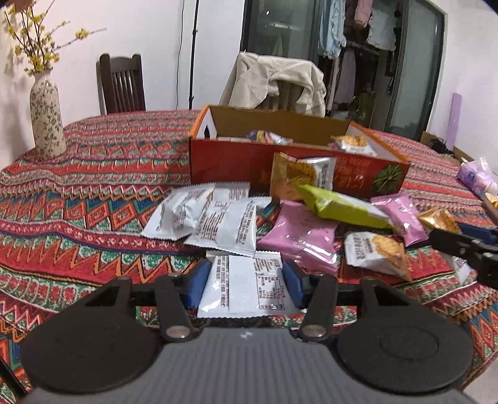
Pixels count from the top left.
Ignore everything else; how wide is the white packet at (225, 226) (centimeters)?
6 centimeters
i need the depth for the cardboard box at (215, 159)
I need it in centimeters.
27 centimeters
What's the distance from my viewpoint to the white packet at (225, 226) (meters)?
0.21 meters
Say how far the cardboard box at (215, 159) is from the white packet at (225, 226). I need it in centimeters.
10 centimeters
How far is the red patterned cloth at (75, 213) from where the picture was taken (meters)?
0.23 meters
